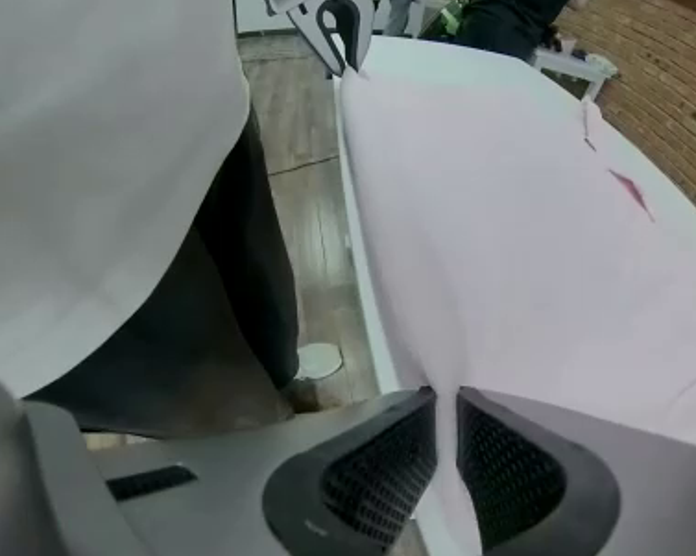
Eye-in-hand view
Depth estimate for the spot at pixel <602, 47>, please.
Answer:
Looks like 81.6 cm.
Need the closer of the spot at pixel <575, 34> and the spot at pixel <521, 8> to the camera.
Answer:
The spot at pixel <521, 8> sits closer.
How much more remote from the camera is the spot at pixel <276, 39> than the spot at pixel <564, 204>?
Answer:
The spot at pixel <276, 39> is 301.2 cm farther back.
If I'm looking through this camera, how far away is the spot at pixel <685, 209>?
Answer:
It's about 21.0 cm away.
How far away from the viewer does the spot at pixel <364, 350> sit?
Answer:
Around 97.8 cm.
